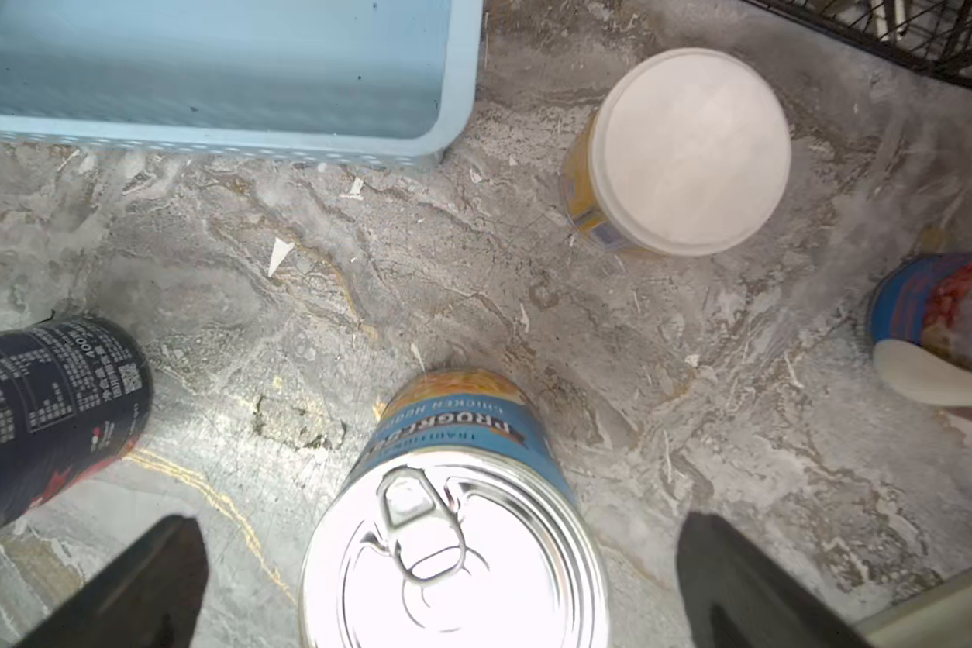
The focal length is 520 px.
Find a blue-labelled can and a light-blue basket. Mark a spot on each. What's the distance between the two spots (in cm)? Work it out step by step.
Blue-labelled can: at (452, 560), depth ≈ 14.1 cm
Light-blue basket: at (167, 17), depth ≈ 26.8 cm
Gap in the image plane ≈ 23.9 cm
Depth gap = 26.8 - 14.1 = 12.7 cm
Straight-line distance = √(gap in the image plane² + depth gap²) = √(23.9² + 12.7²) = 27.1 cm
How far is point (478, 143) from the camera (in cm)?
25.7
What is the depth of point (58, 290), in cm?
26.9
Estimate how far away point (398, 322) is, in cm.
25.7
